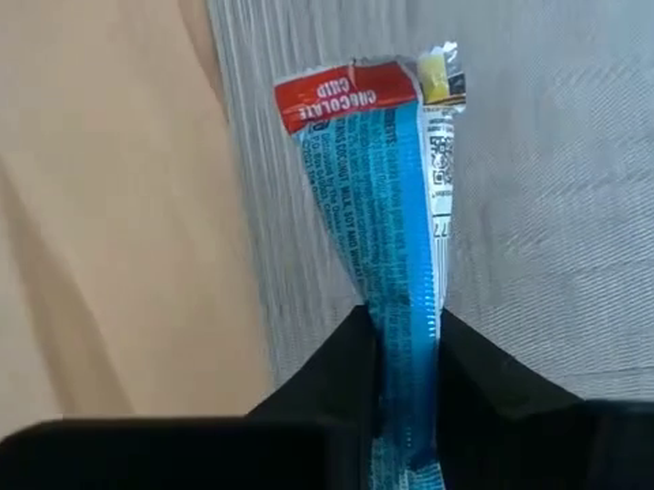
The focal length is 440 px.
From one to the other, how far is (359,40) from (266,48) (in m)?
0.028

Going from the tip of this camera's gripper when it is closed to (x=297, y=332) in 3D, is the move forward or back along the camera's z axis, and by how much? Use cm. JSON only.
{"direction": "forward", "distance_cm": 2.9}

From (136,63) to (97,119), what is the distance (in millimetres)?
23

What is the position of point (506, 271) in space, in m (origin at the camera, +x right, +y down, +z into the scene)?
(0.050, 0.007, 0.121)

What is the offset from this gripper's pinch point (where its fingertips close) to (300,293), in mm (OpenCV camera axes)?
(-25, -4, 28)

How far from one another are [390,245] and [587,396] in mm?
80

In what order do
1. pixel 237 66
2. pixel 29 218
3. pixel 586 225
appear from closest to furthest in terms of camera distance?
pixel 586 225 < pixel 237 66 < pixel 29 218

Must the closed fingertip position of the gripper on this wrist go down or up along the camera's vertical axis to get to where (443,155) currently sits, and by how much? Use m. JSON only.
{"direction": "up", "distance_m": 0.037}

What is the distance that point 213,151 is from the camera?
5.49 inches

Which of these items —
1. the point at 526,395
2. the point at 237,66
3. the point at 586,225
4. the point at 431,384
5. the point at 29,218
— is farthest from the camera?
the point at 29,218

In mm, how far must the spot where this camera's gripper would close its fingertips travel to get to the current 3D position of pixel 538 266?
45

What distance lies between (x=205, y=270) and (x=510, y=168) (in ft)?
0.318

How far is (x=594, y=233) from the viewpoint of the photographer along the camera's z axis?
0.377 feet

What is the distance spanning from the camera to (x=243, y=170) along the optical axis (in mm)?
138

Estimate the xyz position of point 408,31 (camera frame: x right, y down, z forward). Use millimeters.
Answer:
(23, -60, 123)

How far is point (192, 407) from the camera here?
148 mm

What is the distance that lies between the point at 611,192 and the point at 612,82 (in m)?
0.029

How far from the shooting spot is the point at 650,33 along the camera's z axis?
0.108 metres

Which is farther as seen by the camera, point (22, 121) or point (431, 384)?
point (22, 121)

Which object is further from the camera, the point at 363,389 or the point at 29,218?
the point at 29,218

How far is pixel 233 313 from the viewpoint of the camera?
0.465 feet

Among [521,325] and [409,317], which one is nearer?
[409,317]

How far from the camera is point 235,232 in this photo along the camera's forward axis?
140 millimetres

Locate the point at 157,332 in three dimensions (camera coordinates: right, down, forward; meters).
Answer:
(-0.056, 0.029, 0.149)

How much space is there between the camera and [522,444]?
0.165 feet

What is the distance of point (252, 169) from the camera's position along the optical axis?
137mm

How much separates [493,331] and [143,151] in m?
0.122
